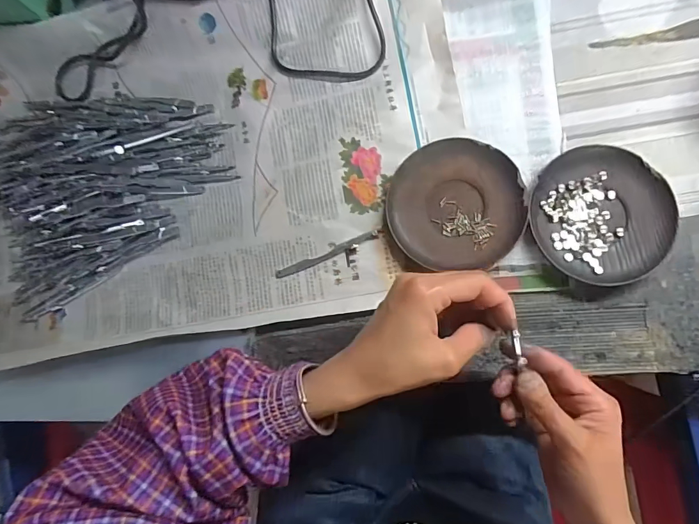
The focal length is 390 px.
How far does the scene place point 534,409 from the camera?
0.275 metres

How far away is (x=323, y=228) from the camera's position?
0.367 m

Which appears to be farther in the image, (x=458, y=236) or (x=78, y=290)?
(x=78, y=290)

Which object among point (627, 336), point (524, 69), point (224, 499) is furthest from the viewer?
point (524, 69)

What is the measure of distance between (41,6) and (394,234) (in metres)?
0.414

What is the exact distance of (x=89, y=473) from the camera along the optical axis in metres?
0.269

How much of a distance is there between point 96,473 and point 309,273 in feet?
0.696

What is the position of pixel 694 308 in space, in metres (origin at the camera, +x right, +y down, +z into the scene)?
(0.286, 0.038, 0.317)

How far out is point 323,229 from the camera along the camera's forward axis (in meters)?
0.367

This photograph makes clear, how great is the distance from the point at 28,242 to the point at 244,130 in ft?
0.798

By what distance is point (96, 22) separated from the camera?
16.01 inches

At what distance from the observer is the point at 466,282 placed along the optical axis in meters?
0.258

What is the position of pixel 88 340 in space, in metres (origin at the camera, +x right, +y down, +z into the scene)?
(-0.249, 0.075, 0.382)

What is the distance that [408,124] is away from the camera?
0.366 meters

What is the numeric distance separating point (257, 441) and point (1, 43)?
465mm

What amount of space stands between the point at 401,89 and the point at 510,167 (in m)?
0.126

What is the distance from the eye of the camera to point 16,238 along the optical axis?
0.409 meters

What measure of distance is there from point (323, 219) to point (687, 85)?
0.348 m

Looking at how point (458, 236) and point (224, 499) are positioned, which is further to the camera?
point (458, 236)

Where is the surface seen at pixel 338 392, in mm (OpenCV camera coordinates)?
(-7, 84, 255)

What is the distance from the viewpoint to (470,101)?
36.5 centimetres

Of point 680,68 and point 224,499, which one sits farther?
point 680,68

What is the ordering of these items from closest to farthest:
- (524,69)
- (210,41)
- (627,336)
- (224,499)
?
1. (224,499)
2. (627,336)
3. (524,69)
4. (210,41)
